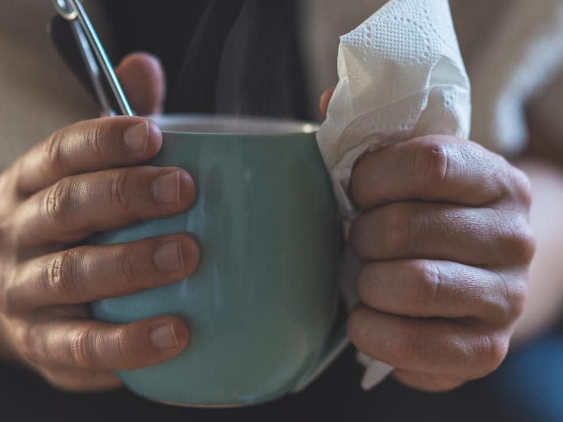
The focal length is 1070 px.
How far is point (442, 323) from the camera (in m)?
0.358
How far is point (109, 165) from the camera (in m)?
0.347
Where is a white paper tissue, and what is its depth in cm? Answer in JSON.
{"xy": [395, 95], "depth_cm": 34.3}
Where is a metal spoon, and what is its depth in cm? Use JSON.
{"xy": [86, 48], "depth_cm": 36.5}
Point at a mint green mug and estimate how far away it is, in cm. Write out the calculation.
Pixel: (243, 265)
Endpoints: (225, 406), (257, 118)
Size in the image = sqrt((257 - 225)^2 + (406 - 118)^2) = 290 px
Real size ≈ 9.6 cm
Depth = focal length * real size / size in the image = 1070 * 9.6 / 290 = 35.4 cm
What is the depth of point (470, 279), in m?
0.350
